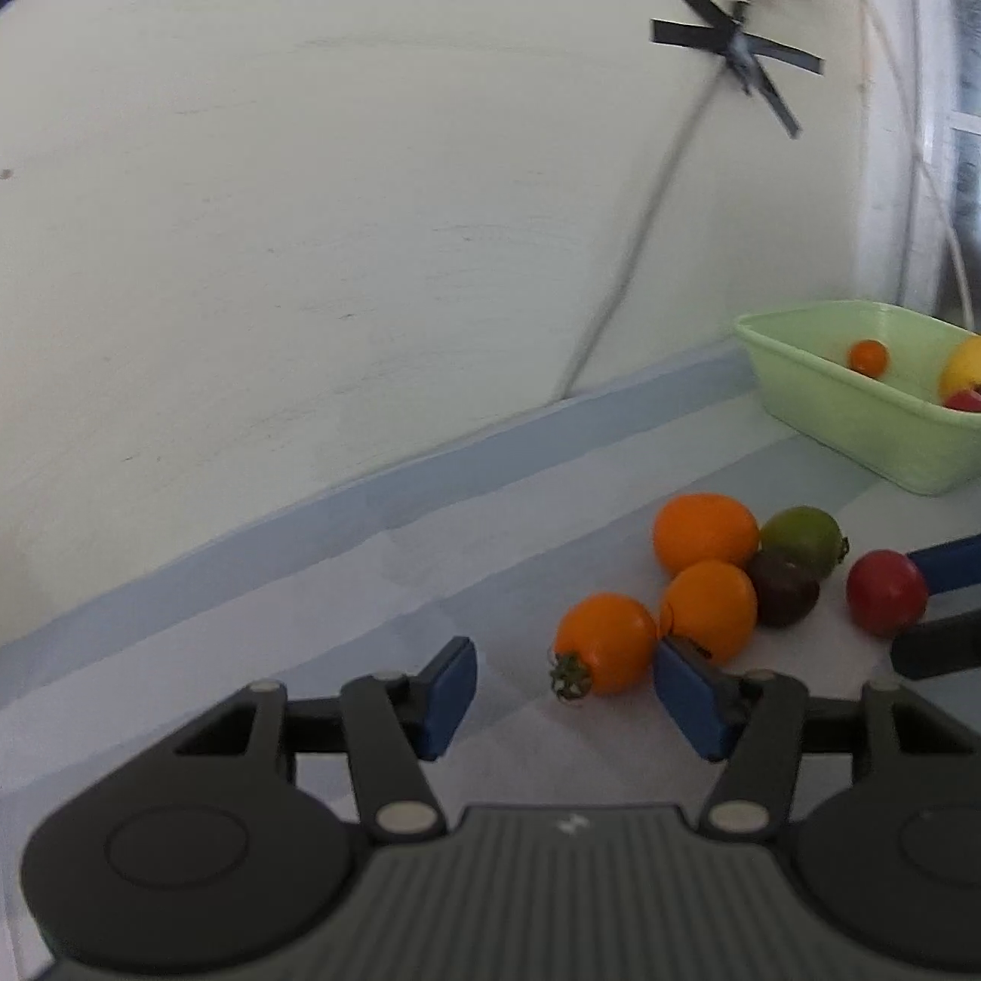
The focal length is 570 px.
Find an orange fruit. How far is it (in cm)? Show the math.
Position in the image: (694, 529)
Edge pixels: (652, 538), (756, 524)
Apparent span = sqrt((756 - 652)**2 + (538 - 524)**2) = 105 px
Real span ~ 3.7 cm
Depth = focal length * real span / apparent span = 570 * 3.7 / 105 = 20.1 cm
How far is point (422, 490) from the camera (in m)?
0.274
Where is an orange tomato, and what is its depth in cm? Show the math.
Position in the image: (606, 635)
Edge pixels: (604, 593), (604, 694)
Apparent span = 694 - 593 = 101 px
Real span ~ 2.8 cm
Depth = focal length * real span / apparent span = 570 * 2.8 / 101 = 15.8 cm
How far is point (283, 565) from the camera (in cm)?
22.7
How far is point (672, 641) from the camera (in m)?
0.135
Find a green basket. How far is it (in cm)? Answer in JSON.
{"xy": [891, 427], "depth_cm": 23.0}
